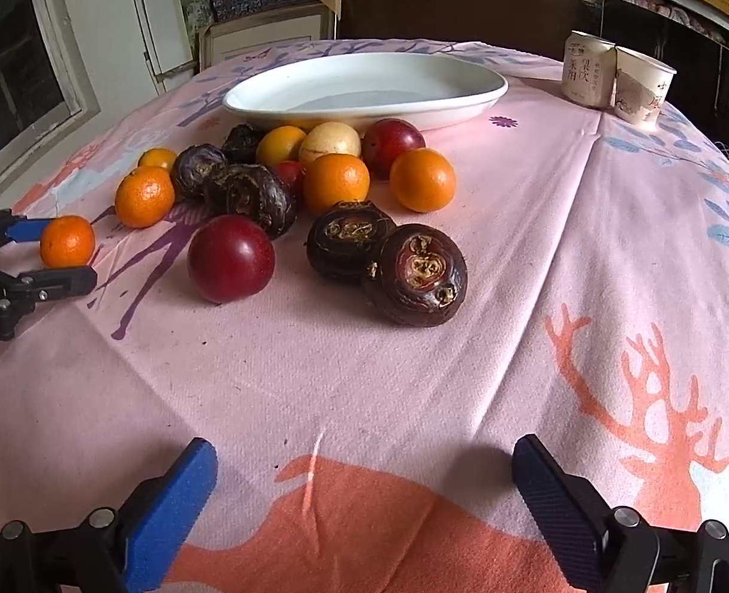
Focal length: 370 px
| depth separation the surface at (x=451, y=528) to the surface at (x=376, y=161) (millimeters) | 123 |
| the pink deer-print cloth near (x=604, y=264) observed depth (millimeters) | 159 |
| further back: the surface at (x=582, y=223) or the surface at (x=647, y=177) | surface at (x=647, y=177) |
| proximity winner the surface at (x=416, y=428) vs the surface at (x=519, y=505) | surface at (x=519, y=505) |
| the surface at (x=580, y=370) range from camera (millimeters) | 123 |
